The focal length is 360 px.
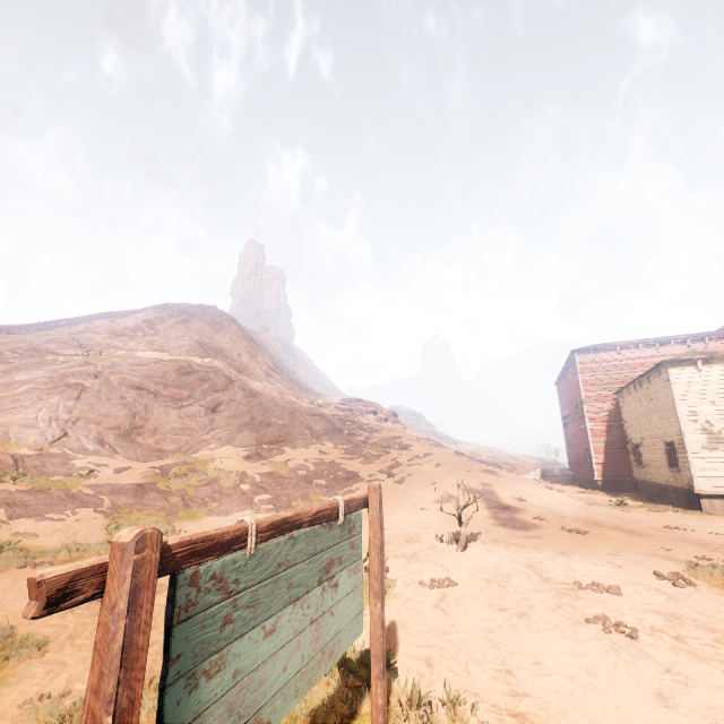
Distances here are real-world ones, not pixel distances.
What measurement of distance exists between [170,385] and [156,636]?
22186 mm

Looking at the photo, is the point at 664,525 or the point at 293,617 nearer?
the point at 293,617

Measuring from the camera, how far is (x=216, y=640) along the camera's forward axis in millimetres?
1961

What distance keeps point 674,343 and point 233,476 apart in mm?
32583

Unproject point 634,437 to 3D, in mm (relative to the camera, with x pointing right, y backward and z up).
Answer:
(18425, -24516, -5095)

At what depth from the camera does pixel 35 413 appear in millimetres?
19188

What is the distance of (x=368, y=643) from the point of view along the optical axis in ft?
17.1

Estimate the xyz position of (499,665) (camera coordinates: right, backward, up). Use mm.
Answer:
(1752, -4613, -3871)

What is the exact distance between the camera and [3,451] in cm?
1603

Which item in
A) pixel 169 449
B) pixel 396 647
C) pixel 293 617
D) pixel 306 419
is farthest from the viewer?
pixel 306 419

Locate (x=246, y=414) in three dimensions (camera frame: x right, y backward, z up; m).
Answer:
(-8.18, -25.53, -3.71)

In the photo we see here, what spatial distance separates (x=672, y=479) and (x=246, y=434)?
957 inches

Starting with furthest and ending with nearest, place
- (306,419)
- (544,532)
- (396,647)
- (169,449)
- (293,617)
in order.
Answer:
(306,419) → (169,449) → (544,532) → (396,647) → (293,617)

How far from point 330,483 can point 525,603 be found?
13.1 metres

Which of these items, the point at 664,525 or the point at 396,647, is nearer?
the point at 396,647

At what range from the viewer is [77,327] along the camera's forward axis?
36.4 m

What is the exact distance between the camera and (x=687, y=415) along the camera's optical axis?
57.1 ft

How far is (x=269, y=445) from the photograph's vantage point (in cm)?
2259

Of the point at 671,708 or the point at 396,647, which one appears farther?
the point at 396,647

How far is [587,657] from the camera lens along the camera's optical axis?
4793 mm

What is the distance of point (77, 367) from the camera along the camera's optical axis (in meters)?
23.4

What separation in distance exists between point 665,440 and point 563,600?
1772cm

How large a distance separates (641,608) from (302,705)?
6.10 metres
